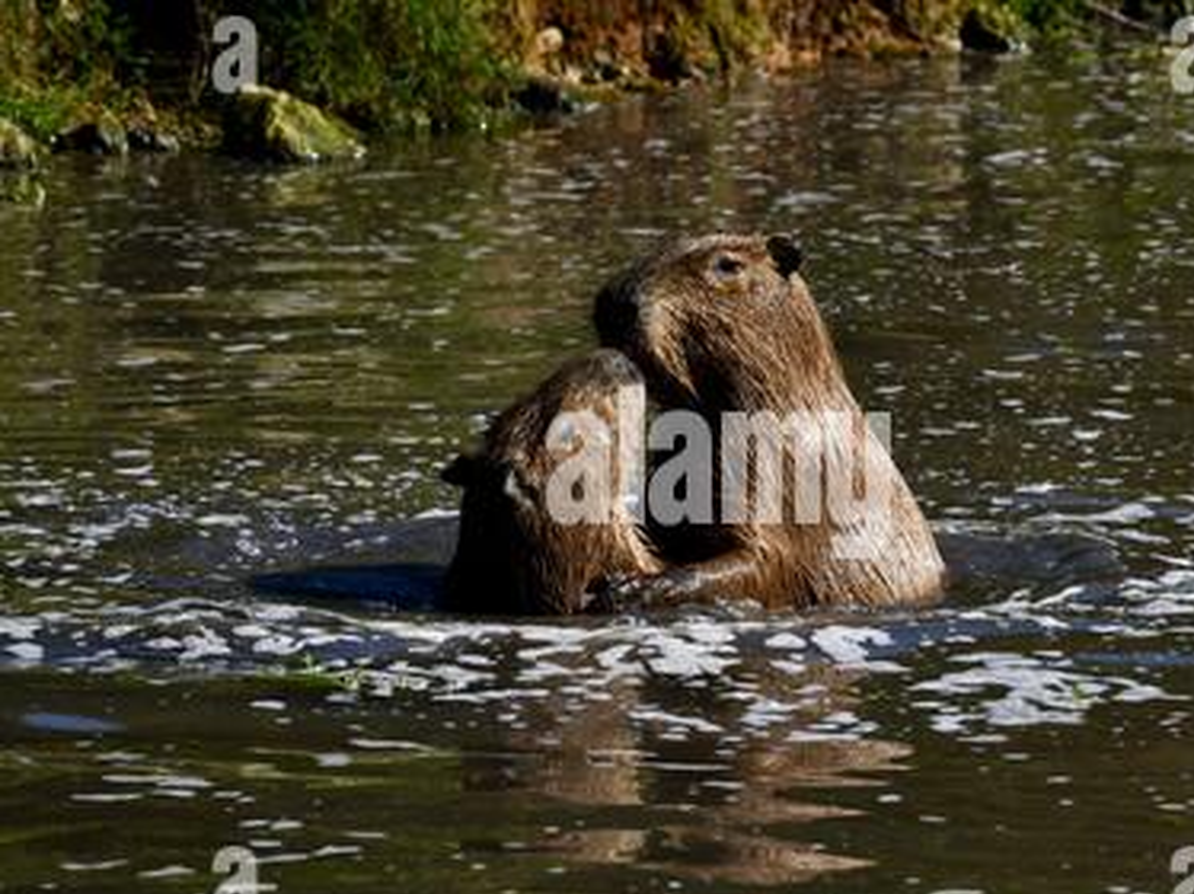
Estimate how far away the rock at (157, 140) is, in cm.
2101.6
